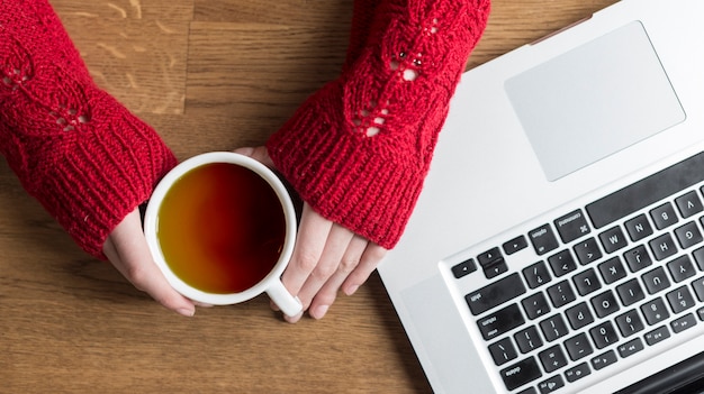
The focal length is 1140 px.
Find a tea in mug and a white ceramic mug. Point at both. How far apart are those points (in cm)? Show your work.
Tea in mug: pixel (220, 228), depth ≈ 74.7 cm
White ceramic mug: pixel (283, 255), depth ≈ 72.0 cm
Offset across the image ≈ 4.6 cm
Depth offset = 74.7 - 72.0 = 2.7 cm
Distance = √(offset across the image² + depth offset²) = √(4.6² + 2.7²) = 5.3 cm
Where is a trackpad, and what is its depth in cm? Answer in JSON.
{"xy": [595, 100], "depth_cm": 78.0}
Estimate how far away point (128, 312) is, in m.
0.807
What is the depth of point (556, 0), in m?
0.809
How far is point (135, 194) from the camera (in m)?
0.742
